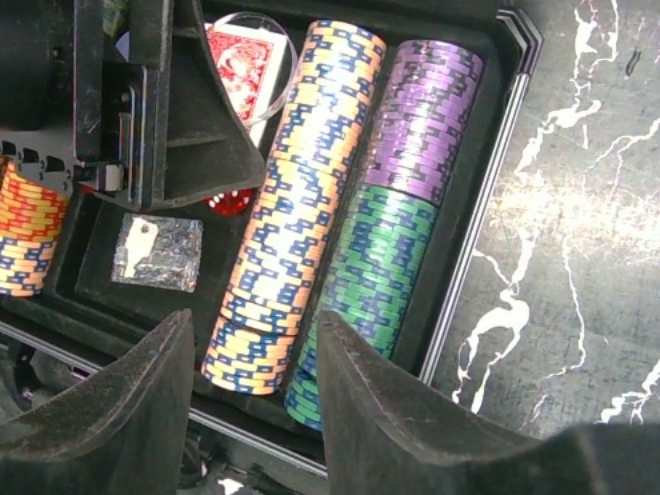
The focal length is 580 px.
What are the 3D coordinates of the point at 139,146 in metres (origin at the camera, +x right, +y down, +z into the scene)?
(-0.065, -0.035, 0.191)

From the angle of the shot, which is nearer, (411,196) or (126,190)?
(126,190)

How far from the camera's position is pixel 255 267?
0.267 metres

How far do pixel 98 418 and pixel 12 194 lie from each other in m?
0.267

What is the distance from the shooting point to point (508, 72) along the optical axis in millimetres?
257

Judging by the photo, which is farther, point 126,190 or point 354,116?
point 354,116

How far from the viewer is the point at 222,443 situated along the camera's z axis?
30.9cm

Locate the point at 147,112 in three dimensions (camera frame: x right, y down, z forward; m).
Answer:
(-0.062, -0.045, 0.188)

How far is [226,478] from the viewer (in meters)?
0.313

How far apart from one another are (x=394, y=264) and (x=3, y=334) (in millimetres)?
211

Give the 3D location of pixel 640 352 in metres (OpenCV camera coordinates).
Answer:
(0.138, 0.048, 0.277)

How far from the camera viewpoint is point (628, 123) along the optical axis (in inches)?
11.24

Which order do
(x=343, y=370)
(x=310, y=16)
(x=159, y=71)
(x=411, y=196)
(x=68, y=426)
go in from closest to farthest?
(x=68, y=426)
(x=343, y=370)
(x=159, y=71)
(x=411, y=196)
(x=310, y=16)

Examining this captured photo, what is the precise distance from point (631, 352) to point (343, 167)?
0.155 meters

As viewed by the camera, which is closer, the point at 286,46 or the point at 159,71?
the point at 159,71

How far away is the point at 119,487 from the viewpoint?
0.226 feet

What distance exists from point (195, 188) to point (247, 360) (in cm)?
8.5

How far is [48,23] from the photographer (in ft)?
0.578

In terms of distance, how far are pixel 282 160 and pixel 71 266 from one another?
0.145 meters

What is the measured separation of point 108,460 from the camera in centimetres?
6.4

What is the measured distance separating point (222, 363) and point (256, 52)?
156mm

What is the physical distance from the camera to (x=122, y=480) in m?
0.070

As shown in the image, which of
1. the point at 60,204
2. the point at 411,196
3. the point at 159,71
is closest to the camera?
the point at 159,71
